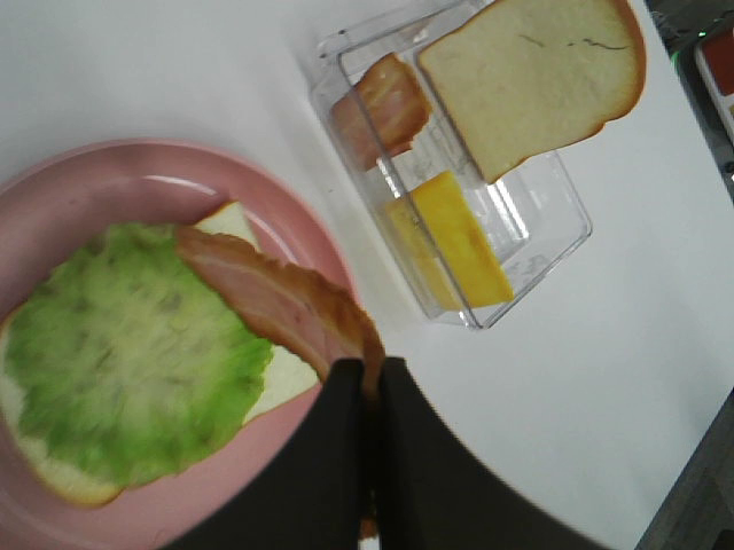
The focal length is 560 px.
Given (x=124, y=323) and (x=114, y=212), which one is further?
(x=114, y=212)

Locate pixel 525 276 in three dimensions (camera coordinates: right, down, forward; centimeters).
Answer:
(10.9, 1.8, 38.4)

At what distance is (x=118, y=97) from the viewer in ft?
0.99

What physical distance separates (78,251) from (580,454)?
0.38 m

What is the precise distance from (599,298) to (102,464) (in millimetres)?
389

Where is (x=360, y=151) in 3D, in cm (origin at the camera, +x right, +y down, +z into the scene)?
(-0.3, -6.0, 34.5)

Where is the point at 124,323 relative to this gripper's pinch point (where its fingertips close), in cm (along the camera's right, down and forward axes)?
(-11.0, 0.2, 14.0)

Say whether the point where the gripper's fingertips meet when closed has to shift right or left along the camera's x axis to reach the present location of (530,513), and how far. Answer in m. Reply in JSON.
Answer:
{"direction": "right", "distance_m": 0.019}

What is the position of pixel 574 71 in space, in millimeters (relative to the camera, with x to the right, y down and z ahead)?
(130, -111, 355)

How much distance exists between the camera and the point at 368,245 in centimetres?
36.8

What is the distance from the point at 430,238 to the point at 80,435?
7.96 inches

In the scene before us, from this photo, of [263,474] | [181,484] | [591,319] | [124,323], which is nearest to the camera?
[263,474]

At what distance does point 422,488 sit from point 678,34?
2055 mm

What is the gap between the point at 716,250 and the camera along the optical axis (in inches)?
22.71

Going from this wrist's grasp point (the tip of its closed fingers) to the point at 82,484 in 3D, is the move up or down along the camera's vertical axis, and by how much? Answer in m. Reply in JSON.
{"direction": "down", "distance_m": 0.069}

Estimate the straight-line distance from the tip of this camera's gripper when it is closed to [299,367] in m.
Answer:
0.19

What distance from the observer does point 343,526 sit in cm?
6.4

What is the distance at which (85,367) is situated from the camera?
9.83 inches

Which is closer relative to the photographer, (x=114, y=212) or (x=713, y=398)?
(x=114, y=212)

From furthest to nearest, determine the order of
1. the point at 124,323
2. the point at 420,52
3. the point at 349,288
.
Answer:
1. the point at 420,52
2. the point at 349,288
3. the point at 124,323

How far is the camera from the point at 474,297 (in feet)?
1.08

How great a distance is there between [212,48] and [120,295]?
0.513 feet

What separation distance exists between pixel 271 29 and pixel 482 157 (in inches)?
6.70

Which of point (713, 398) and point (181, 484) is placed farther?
point (713, 398)

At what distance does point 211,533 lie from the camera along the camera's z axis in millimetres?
62

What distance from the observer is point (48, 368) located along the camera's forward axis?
0.24 m

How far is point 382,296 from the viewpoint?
36.9cm
